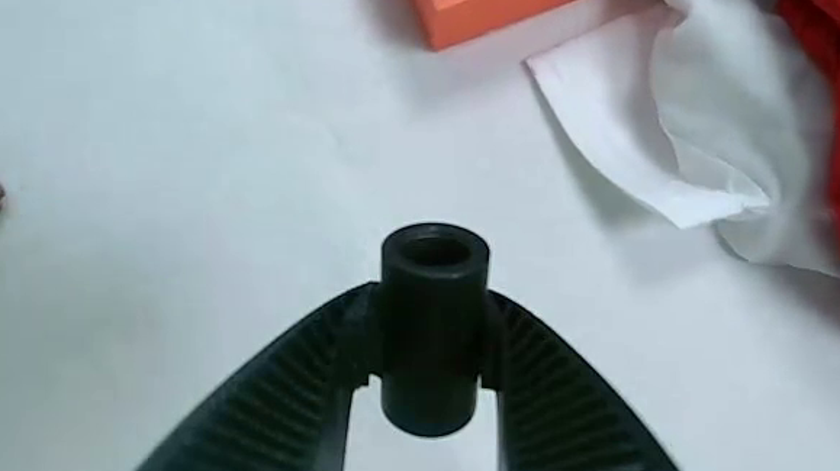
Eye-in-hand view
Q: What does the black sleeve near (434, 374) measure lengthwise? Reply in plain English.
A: At full length, the black sleeve near (434, 374) measures close to 4.6 centimetres.
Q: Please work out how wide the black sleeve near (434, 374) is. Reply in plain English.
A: The real-world width of the black sleeve near (434, 374) is close to 2.1 centimetres.
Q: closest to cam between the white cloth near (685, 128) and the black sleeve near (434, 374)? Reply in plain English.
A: Depth-wise, of the white cloth near (685, 128) and the black sleeve near (434, 374), the nearer is the black sleeve.
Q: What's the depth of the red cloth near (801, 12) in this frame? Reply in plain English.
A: Relative to the camera, the red cloth near (801, 12) sits at a depth of 25.0 centimetres.
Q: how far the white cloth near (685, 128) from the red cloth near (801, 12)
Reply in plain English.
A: The distance of the white cloth near (685, 128) from the red cloth near (801, 12) is about 6.1 centimetres.
